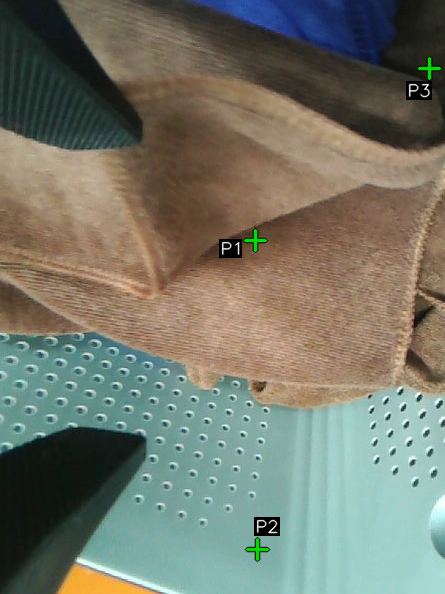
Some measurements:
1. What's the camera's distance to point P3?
Around 16.6 cm.
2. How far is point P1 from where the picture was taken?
Its depth is about 21.6 cm.
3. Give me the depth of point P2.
I'd say 22.9 cm.
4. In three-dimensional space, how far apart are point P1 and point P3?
Looks like 9.2 cm.
